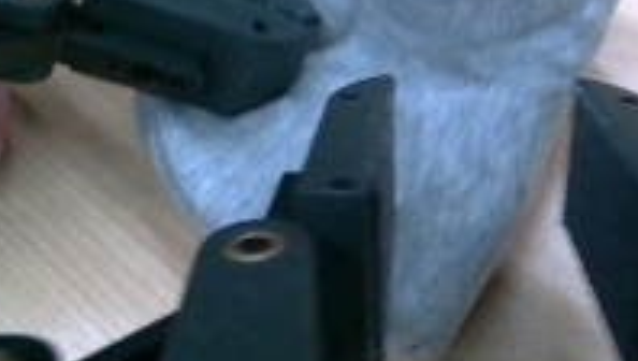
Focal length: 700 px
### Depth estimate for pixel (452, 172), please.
4.1in

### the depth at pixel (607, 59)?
5.5in

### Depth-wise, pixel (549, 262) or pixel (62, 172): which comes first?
Pixel (549, 262)

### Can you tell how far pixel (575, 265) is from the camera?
4.8in

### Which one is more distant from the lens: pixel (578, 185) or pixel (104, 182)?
Pixel (104, 182)

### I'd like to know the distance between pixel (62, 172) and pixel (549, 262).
4.2in

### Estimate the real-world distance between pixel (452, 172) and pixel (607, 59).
2.3in

